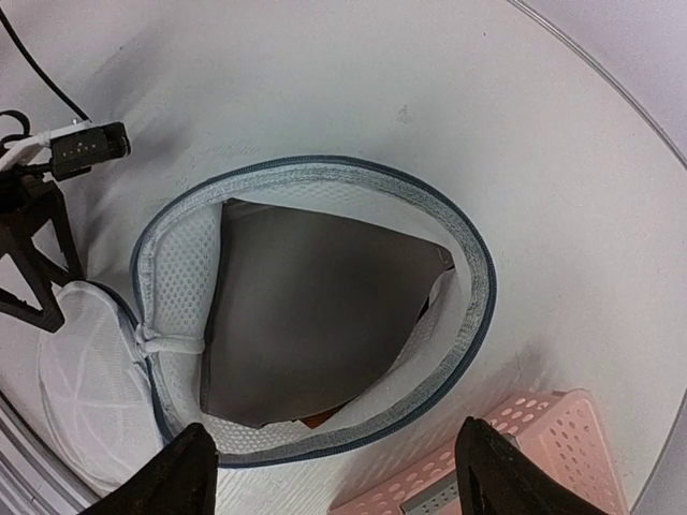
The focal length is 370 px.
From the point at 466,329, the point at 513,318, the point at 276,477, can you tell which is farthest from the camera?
the point at 513,318

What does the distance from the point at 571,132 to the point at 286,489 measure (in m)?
0.441

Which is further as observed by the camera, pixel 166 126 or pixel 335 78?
pixel 335 78

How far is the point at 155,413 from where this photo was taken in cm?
17.9

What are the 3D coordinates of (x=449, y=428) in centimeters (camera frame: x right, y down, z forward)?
(8.9, 13.5, 26.2)

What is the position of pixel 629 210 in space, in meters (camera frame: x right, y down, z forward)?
(0.331, -0.054, 0.323)

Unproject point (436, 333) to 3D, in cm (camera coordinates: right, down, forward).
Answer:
(4.7, 3.5, 16.7)

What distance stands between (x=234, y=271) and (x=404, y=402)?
0.117 m

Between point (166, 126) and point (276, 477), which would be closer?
point (276, 477)

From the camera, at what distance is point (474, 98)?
323 mm

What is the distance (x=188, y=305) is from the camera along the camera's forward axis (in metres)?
0.183

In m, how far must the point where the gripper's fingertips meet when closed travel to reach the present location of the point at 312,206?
0.107

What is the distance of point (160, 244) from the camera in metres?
0.183

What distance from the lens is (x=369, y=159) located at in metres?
0.297

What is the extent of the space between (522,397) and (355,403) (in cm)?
17.3

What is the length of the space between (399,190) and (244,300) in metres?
0.107

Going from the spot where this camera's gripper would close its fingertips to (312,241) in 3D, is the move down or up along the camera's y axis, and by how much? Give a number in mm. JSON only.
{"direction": "up", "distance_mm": 61}

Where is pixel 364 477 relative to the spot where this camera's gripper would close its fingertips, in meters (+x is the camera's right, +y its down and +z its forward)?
(0.021, 0.117, 0.155)

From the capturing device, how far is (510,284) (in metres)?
0.289

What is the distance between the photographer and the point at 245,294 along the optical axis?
0.654 ft

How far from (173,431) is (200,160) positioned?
0.688ft

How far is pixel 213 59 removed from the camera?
0.303 meters

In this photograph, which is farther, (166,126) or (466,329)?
(166,126)

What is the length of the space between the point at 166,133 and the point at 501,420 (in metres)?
0.357

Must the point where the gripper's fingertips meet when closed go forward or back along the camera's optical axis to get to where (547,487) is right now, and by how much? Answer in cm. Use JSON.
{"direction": "back", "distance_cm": 3.8}

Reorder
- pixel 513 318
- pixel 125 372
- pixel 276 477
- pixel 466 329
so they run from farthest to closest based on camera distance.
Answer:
pixel 513 318, pixel 276 477, pixel 125 372, pixel 466 329

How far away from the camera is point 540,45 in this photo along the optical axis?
13.98 inches
